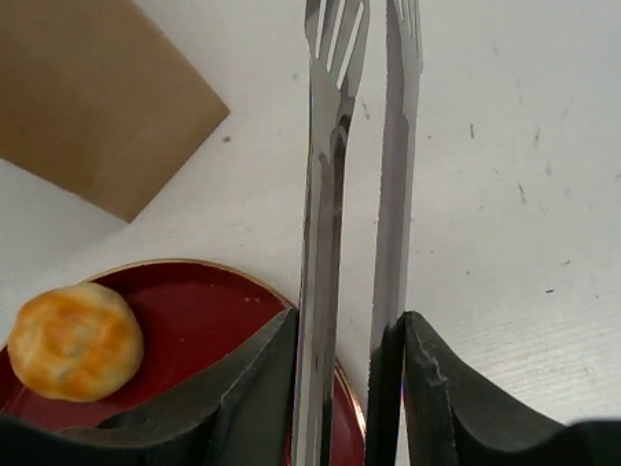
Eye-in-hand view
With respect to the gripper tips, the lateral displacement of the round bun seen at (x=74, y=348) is 17.8 centimeters left.
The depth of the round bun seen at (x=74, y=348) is 32.9 centimeters.
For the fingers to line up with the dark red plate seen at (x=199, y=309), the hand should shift 11.6 centimeters left.
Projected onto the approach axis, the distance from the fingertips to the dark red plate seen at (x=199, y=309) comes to 13.2 centimeters.
